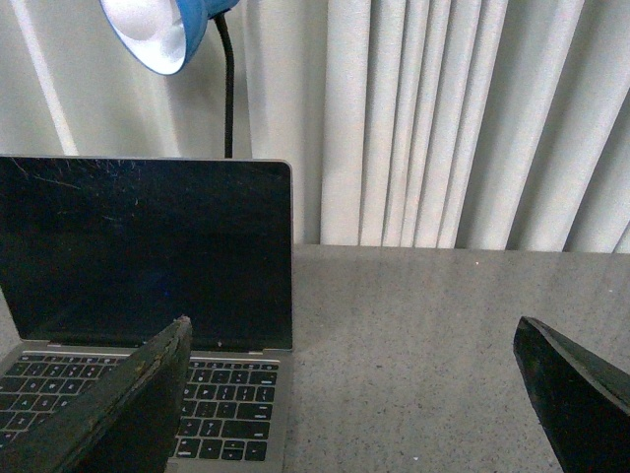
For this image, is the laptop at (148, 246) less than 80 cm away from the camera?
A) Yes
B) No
A
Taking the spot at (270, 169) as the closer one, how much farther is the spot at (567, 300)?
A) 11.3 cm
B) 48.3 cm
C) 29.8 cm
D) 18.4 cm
D
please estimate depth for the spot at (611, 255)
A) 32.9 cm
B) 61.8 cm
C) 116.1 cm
B
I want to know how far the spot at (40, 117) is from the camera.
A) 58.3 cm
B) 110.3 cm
A
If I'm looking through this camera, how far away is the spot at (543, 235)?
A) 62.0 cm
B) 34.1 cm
A
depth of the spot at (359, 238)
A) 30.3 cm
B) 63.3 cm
B
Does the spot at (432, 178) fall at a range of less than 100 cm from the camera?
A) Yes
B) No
A
